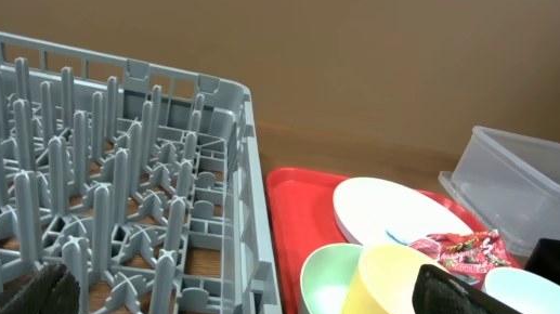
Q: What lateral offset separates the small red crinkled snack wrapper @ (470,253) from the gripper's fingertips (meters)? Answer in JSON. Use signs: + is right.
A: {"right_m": 0.237}
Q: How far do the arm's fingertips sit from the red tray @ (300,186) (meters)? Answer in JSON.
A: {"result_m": 0.388}
